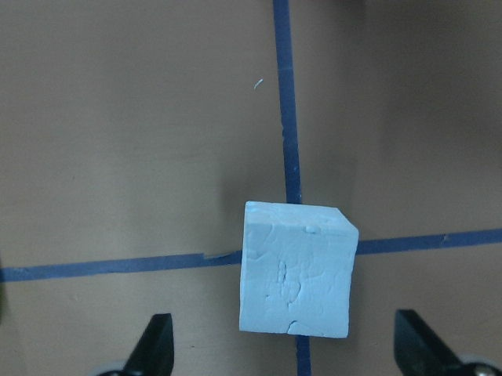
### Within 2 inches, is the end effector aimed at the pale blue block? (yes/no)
Yes.

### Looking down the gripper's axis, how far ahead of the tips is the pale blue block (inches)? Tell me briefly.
1.2 inches forward.

